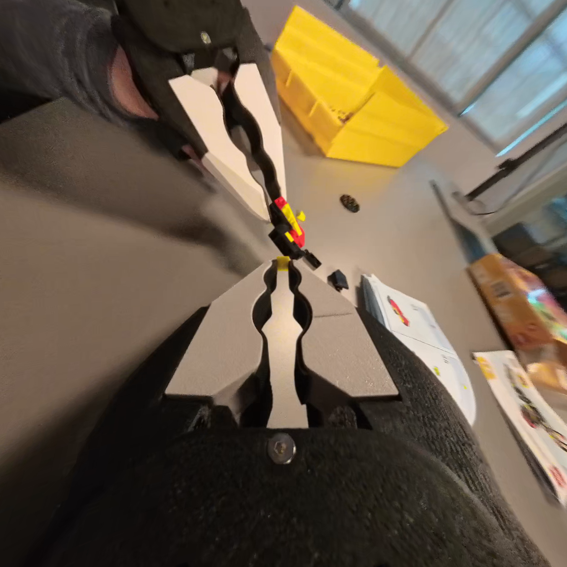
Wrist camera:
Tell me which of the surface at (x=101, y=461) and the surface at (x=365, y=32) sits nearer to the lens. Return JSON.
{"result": "surface at (x=101, y=461)"}
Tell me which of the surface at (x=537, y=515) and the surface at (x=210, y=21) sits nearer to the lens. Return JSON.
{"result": "surface at (x=210, y=21)"}
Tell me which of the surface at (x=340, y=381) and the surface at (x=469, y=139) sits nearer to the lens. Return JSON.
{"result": "surface at (x=340, y=381)"}
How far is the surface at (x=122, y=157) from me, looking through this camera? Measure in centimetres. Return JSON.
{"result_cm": 19.3}
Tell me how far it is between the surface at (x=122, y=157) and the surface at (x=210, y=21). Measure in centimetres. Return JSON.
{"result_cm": 11.5}
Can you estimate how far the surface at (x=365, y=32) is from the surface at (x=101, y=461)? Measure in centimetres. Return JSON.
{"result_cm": 306.8}
